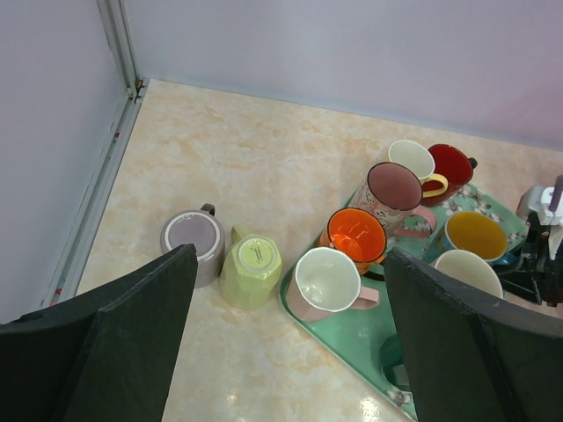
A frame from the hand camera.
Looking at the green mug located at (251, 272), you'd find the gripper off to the right in this shot.
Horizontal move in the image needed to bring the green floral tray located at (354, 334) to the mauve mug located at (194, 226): left.
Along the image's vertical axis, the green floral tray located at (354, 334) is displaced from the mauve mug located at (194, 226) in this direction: down.
